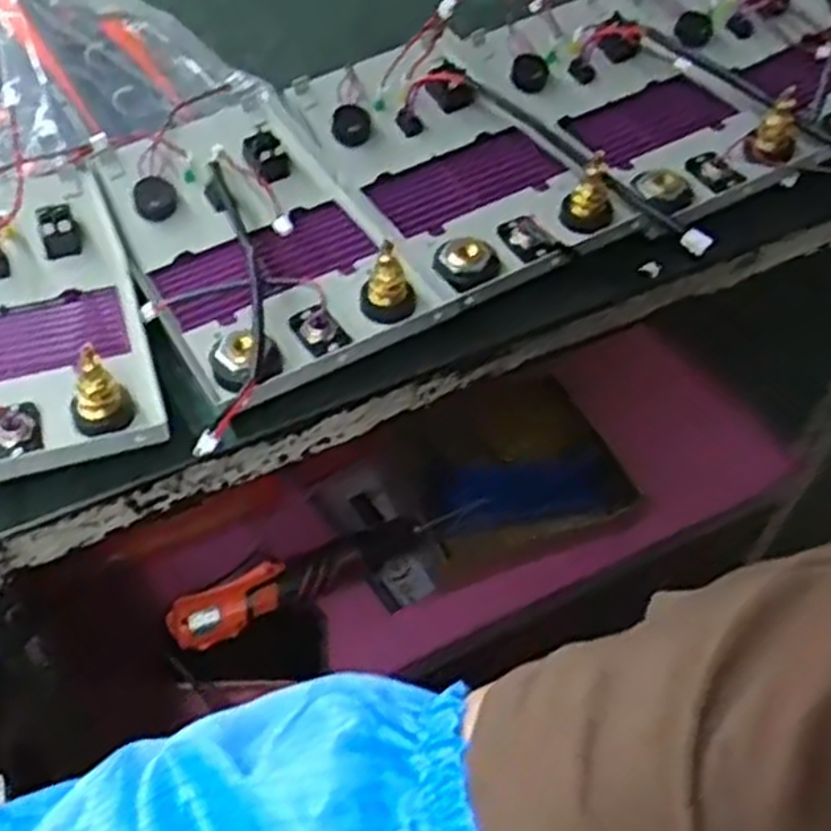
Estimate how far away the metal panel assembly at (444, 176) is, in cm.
62.4
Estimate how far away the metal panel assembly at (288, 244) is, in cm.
58.6
